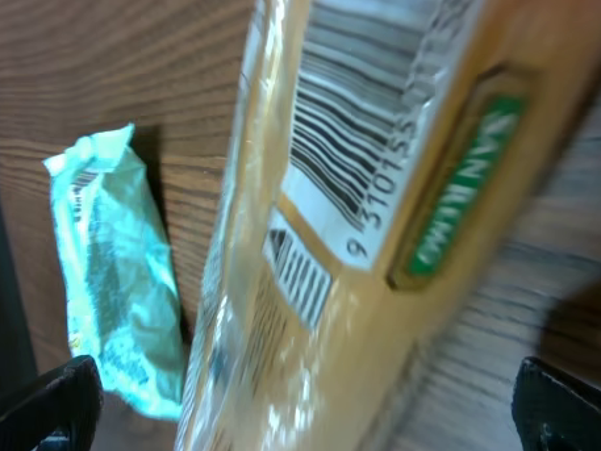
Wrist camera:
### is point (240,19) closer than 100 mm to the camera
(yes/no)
no

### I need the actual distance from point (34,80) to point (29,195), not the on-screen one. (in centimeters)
8.8

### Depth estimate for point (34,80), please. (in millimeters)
252

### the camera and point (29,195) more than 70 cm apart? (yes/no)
no

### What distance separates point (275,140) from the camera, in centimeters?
7.4

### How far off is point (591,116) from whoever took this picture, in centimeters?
8.5

